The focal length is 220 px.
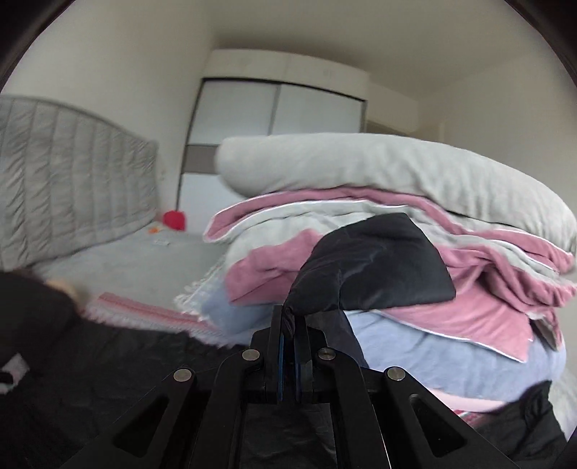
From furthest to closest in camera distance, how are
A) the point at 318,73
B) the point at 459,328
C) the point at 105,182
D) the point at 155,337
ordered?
1. the point at 318,73
2. the point at 105,182
3. the point at 155,337
4. the point at 459,328

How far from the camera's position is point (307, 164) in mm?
410

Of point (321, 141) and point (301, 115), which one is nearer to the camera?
point (321, 141)

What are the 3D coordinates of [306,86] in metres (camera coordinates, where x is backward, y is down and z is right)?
(-2.020, -1.880, 0.202)

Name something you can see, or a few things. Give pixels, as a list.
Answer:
- quilted headboard (72,173)

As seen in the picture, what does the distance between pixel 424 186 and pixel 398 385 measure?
39.3 cm

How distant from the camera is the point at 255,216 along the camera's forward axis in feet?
1.559

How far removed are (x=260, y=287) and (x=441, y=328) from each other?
36.4 cm

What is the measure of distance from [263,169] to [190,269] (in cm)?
60.6

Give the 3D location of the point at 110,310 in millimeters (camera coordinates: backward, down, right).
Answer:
(-463, 167, -504)

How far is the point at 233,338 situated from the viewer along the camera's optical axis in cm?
47.4

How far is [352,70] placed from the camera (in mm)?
1973

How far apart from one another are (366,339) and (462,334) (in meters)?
0.200

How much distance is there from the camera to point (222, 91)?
193.8cm

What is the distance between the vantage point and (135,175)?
1.167 meters

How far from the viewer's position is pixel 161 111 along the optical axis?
140.0cm

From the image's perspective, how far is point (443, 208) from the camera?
1.156 feet

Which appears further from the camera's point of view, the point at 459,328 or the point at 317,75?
the point at 317,75
